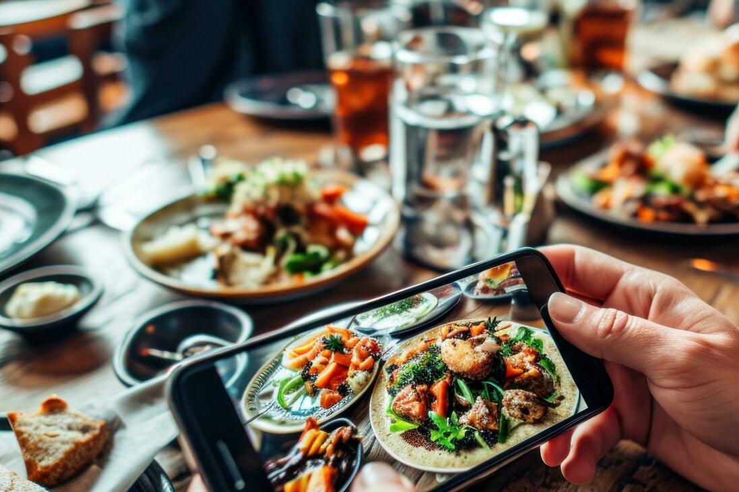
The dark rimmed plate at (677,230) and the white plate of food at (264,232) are three hundred seventy-two millimetres apart.
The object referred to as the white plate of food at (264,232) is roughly two hundred forty-five millimetres long.
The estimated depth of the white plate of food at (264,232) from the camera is six hundred seventy-six millimetres.
